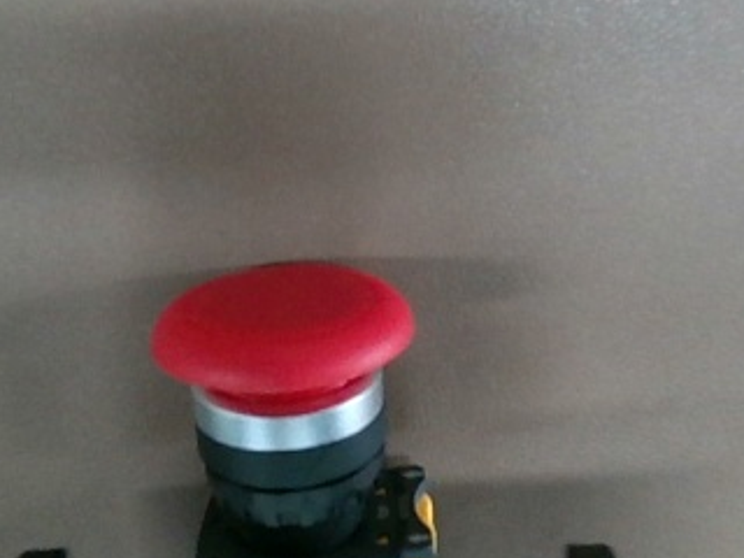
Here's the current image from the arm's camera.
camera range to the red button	13.4 cm
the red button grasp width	3.9 cm
